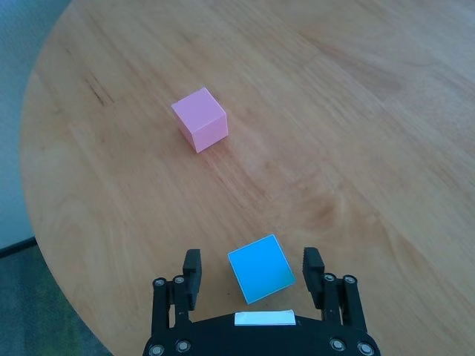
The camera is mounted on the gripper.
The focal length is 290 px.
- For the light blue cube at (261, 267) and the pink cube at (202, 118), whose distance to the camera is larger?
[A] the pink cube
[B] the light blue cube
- [A]
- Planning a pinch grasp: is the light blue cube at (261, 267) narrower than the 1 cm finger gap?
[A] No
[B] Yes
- [A]
